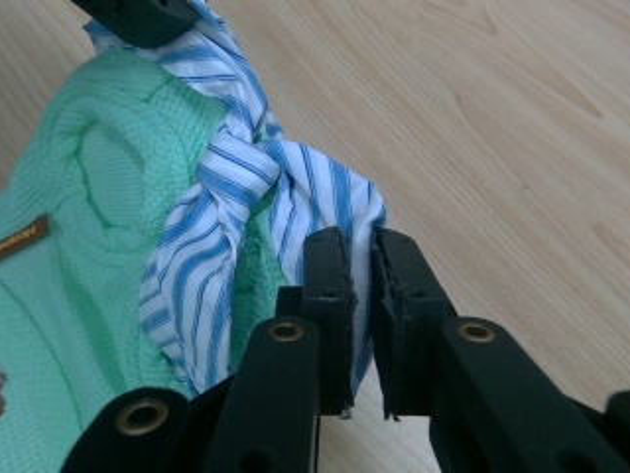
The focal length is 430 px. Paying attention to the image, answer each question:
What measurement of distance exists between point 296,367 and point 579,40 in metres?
0.262

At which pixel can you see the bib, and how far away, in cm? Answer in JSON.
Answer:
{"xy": [71, 296], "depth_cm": 16.1}

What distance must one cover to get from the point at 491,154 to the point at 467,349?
6.51 inches

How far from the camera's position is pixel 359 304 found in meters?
0.088

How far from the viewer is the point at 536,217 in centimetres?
19.5

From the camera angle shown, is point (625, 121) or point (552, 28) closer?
point (625, 121)

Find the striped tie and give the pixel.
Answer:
(219, 217)

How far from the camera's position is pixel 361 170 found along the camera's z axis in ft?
0.660

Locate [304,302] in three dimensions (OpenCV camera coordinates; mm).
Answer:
(-2, 11, 73)

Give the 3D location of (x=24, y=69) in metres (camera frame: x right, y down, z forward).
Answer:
(-0.148, -0.085, 0.218)

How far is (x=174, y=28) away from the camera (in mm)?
108

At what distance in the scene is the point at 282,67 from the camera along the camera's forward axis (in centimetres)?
22.2

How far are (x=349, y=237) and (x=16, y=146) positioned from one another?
18.9 cm

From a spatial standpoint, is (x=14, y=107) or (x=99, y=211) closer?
(x=99, y=211)

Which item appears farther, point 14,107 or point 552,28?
point 552,28

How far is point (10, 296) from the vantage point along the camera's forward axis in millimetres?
173

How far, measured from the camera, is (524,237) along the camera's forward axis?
19.1 cm

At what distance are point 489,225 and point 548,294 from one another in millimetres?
38

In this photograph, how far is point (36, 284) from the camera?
0.170 metres
